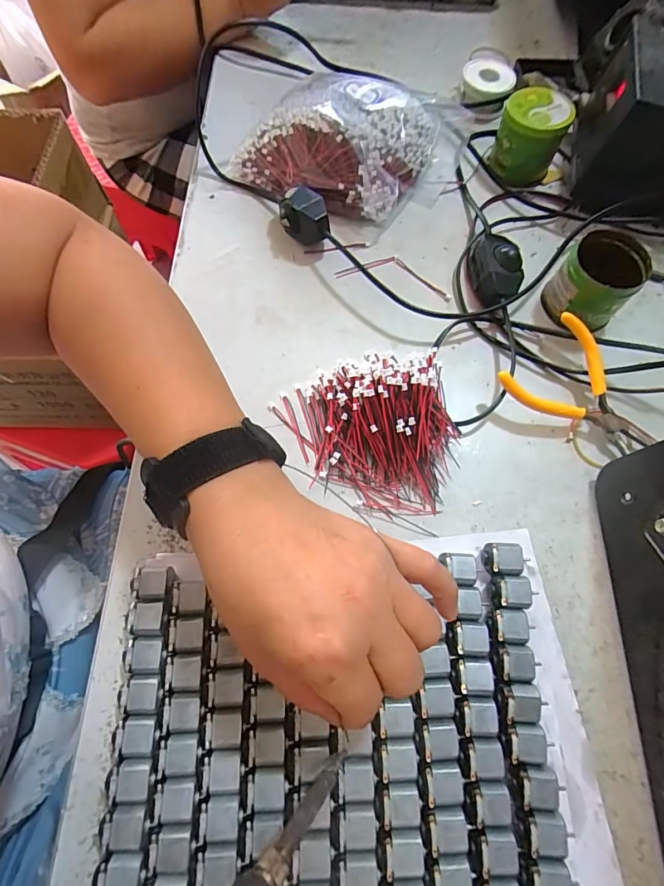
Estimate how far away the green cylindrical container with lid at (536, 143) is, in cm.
39.1
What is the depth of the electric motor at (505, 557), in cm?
27.6
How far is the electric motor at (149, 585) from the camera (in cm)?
26.6
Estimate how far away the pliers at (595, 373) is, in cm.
31.2
